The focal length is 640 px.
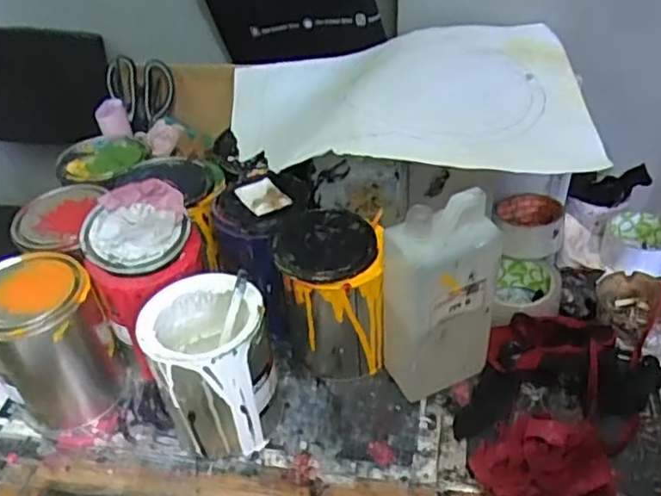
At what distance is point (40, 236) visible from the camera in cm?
66.2

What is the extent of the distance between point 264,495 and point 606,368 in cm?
36.9

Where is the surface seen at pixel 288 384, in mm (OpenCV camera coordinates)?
(-43, 142, 669)

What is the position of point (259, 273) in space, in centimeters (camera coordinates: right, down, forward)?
(-7.4, 2.7, 67.5)

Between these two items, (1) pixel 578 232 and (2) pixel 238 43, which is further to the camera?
(2) pixel 238 43

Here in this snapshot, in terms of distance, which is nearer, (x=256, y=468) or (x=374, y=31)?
(x=256, y=468)

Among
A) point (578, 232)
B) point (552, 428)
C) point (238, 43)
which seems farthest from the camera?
point (238, 43)

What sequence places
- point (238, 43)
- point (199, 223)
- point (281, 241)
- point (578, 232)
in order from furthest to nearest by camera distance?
point (238, 43) > point (578, 232) > point (199, 223) > point (281, 241)

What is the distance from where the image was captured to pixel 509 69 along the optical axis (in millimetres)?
722

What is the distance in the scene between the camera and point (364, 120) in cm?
61.4

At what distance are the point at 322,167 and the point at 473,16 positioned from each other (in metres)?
0.331

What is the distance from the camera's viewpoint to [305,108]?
69.6cm

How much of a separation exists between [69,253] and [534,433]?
1.533 feet

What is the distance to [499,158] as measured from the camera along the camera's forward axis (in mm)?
585

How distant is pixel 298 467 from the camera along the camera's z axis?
60.5cm

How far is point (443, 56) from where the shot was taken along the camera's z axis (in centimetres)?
72.6

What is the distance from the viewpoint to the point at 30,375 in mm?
612

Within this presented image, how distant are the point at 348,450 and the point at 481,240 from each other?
23.7 cm

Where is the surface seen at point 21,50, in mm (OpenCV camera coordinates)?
(-466, -298, 992)

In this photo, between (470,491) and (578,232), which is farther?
(578,232)

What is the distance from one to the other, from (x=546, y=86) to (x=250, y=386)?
0.437 m

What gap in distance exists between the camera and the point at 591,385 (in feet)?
2.014

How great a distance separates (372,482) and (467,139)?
0.332 metres
